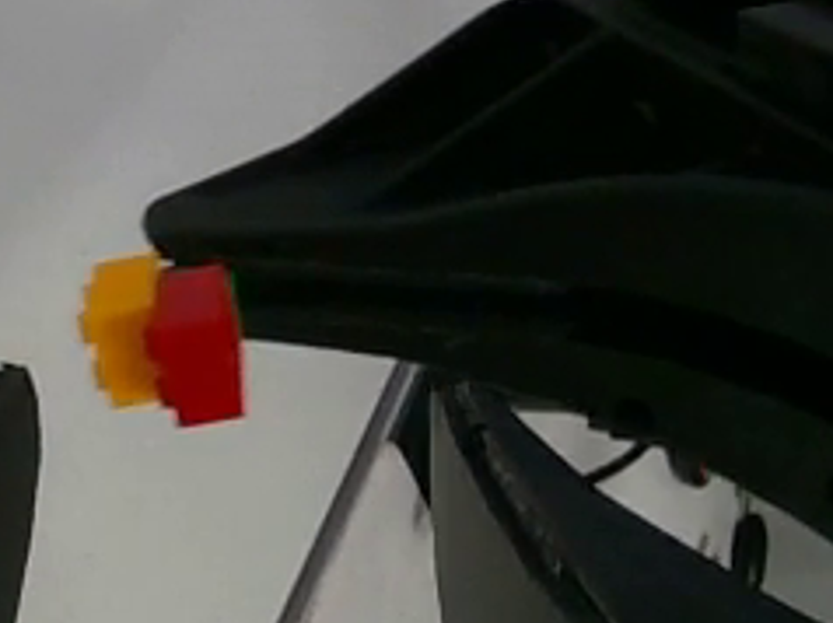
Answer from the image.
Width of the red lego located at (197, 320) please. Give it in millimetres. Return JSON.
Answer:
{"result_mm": 12}
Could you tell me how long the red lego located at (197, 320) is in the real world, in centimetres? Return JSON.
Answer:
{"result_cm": 2.1}
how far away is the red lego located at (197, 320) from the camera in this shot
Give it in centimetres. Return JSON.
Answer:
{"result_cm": 18.2}
